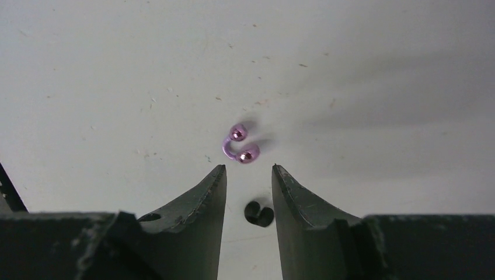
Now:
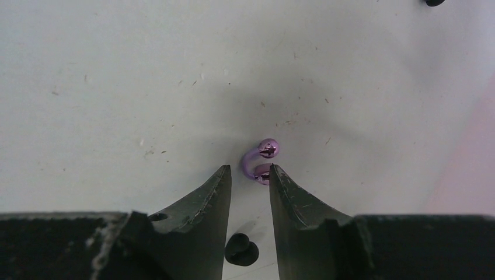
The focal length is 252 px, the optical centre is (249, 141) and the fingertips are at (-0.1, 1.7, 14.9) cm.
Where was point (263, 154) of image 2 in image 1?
[237, 137]
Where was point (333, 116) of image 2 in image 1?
[323, 76]
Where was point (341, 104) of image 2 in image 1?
[329, 60]
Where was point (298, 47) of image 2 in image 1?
[230, 37]
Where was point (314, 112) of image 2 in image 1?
[289, 83]
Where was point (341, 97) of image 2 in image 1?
[326, 53]
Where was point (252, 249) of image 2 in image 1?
[268, 213]
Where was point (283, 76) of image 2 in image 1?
[228, 68]
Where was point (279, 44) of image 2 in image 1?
[207, 45]
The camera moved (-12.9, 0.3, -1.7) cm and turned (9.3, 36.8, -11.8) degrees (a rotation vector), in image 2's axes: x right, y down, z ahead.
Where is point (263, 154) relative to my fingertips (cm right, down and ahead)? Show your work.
Match in image 1: (237, 137)
Lens distortion: small
Without the rotation = (237, 137) rotated by (-9.3, -36.8, 11.8) degrees = (37, 161)
Parallax in x = 37 - 263 = -226 px
Pixels from centre = 37 - 249 = -212 px
Depth = (focal length * move right - pixels from centre * move ahead) / parallax = (252 * (-12.9) - (-212) * (-1.7)) / (-226) = (-3250.8 - 360.4) / (-226) = -3611.2 / (-226) = 16.0 cm
Right of the camera = (x - centre x) * depth / focal length = (263 - 249) * 16.0 / 252 = 0.9 cm
Down from the camera = (y - centre y) * depth / focal length = (154 - 141) * 16.0 / 252 = 0.8 cm
Offset = (right, down, depth) - fingertips = (0.9, 0.8, 16.0) - (-0.1, 1.7, 14.9) = (1.0, -0.9, 1.1) cm
If I closed now, would that point be between the fingertips? maybe
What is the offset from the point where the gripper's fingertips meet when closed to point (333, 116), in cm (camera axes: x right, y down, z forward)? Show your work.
Match in image 1: (323, 76)
Lens distortion: small
Without the rotation = (323, 76) rotated by (-9.3, -36.8, 11.8) degrees = (164, 118)
Parallax in x = 164 - 333 = -169 px
Pixels from centre = 164 - 249 = -85 px
Depth = (focal length * move right - pixels from centre * move ahead) / parallax = (252 * (-12.9) - (-85) * (-1.7)) / (-169) = (-3250.8 - 144.5) / (-169) = -3395.3 / (-169) = 20.1 cm
Right of the camera = (x - centre x) * depth / focal length = (333 - 249) * 20.1 / 252 = 6.7 cm
Down from the camera = (y - centre y) * depth / focal length = (116 - 141) * 20.1 / 252 = -2.0 cm
Offset = (right, down, depth) - fingertips = (6.7, -2.0, 20.1) - (-0.1, 1.7, 14.9) = (6.8, -3.7, 5.2) cm
If I closed now, would that point be between the fingertips? no
